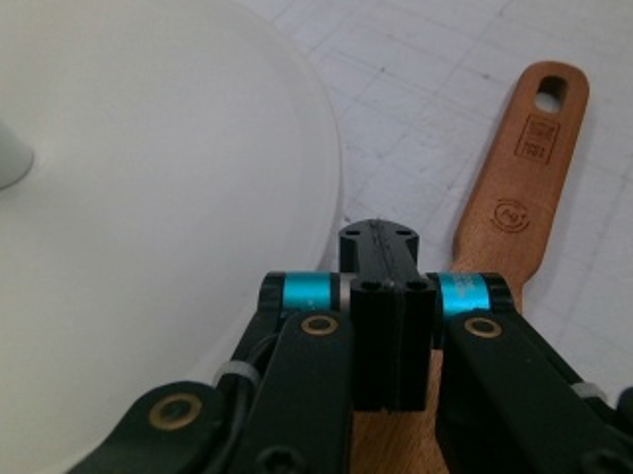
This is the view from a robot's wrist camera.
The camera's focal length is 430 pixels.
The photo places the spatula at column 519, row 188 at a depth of 128 millimeters.
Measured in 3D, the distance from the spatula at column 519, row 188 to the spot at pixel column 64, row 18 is 183 millimeters.
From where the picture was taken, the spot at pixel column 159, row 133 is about 142 millimeters away.
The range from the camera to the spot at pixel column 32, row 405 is 101 millimeters.
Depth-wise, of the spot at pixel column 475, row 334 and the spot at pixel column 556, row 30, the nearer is the spot at pixel column 475, row 334.
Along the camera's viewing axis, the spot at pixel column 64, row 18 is 173 millimeters out.
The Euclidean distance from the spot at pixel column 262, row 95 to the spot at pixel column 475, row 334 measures 114 millimeters.
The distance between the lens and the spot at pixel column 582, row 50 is 172 millimeters.
